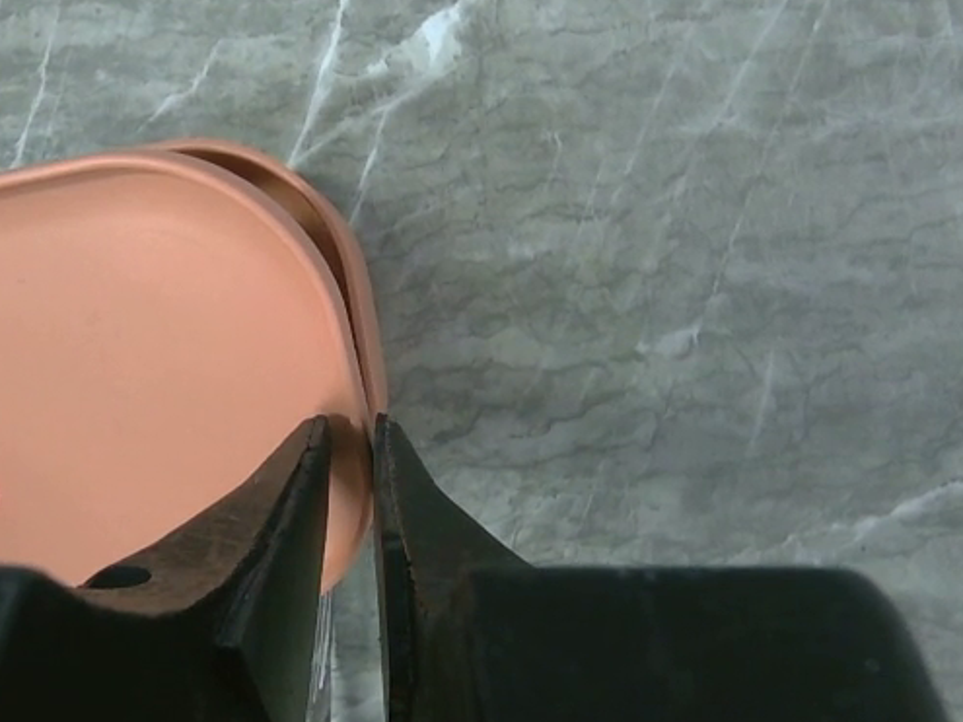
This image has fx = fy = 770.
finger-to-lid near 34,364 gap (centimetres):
6
